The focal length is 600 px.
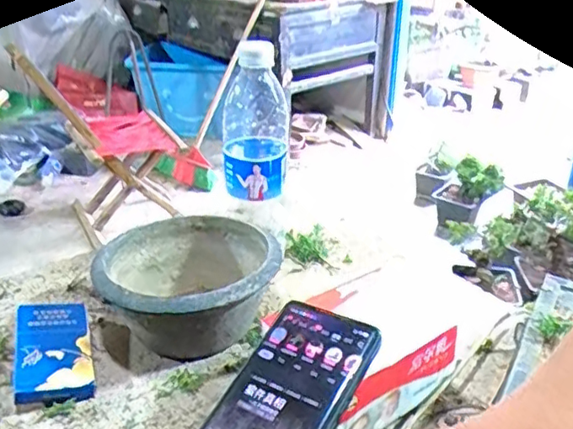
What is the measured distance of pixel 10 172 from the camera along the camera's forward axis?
1816 mm

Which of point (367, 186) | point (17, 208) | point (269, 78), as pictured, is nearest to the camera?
point (269, 78)

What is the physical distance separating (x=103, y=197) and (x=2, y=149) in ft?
1.013

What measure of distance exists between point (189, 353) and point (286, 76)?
5.284 ft

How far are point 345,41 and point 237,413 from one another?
1.951 meters

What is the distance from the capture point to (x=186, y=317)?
444 millimetres

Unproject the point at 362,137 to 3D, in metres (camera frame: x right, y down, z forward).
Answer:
(0.303, -0.306, 2.386)

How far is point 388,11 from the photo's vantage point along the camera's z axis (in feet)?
7.222

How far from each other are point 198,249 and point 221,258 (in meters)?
0.023

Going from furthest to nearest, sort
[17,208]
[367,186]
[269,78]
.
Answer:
[367,186] > [17,208] > [269,78]

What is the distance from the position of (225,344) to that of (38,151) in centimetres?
156.7

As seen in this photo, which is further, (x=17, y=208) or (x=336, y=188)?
(x=336, y=188)

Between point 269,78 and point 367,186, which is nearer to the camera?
point 269,78

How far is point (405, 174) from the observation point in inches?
93.60

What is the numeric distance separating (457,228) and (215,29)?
1.157 meters

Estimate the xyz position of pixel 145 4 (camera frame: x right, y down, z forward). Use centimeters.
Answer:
(-50.1, -74.6, 213.3)

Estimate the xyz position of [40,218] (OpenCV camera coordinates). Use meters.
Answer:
(-0.753, 0.012, 1.843)

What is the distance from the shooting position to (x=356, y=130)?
238.6 cm

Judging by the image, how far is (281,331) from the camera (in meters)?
0.407

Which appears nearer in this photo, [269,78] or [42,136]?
[269,78]

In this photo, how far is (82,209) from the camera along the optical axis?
5.709ft

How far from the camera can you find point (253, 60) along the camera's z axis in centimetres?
51.2

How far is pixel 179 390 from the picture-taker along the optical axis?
18.09 inches
